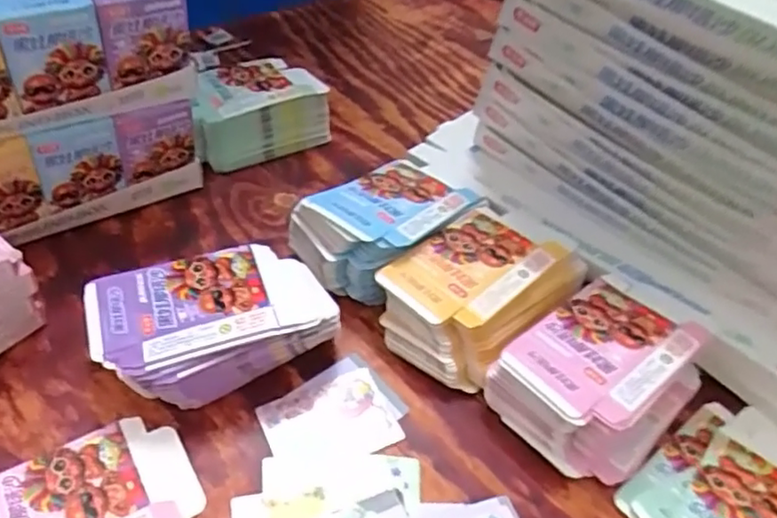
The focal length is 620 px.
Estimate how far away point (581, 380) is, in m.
0.41
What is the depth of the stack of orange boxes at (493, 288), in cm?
49.1
